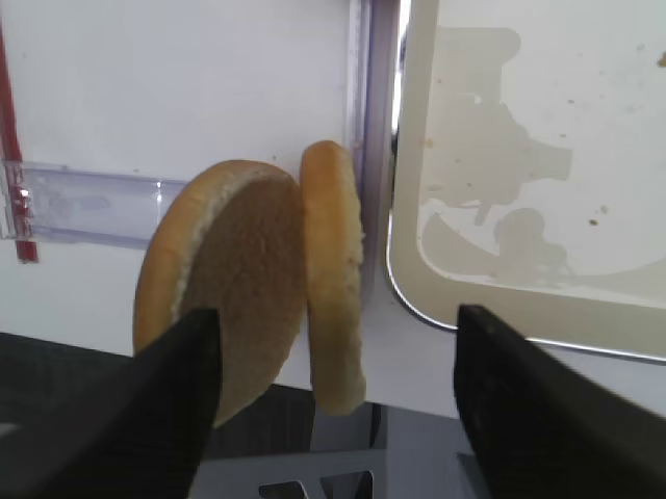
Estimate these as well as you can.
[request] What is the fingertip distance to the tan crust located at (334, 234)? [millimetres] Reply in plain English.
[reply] 29 mm.
